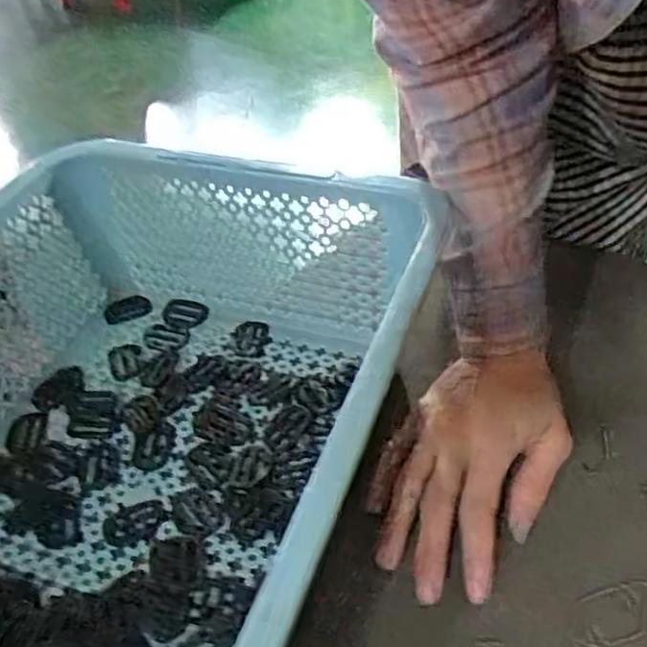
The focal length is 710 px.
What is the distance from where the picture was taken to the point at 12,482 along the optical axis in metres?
0.445

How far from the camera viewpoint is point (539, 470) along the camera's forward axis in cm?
39.1

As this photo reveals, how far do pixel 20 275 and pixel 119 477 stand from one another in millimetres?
154

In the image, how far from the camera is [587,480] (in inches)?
16.00

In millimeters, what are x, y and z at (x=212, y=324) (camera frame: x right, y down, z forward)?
(-81, 1, 519)

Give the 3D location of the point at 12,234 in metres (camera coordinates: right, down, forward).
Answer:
(-0.205, -0.059, 0.474)

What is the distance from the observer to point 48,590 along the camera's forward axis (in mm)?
386

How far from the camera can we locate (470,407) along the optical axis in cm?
40.3

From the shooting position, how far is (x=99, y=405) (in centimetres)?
47.7

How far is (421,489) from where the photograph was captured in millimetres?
386

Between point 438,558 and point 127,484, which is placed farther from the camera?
point 127,484

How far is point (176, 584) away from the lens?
380 mm

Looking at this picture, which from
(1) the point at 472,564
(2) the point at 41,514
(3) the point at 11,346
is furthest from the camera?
(3) the point at 11,346

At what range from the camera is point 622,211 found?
21.50 inches

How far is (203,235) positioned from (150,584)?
9.13 inches

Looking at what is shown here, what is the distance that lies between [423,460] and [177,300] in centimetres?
23.9

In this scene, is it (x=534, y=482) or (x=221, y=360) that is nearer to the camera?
(x=534, y=482)

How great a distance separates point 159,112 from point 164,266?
7.761 ft

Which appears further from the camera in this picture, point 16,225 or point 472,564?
point 16,225

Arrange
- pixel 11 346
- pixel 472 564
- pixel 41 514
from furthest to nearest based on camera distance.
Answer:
pixel 11 346 → pixel 41 514 → pixel 472 564

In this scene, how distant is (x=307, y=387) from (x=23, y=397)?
18.9cm

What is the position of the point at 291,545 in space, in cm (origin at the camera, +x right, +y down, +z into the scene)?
(-1.2, 8.3, 26.4)

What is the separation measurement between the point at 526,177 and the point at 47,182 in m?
0.317
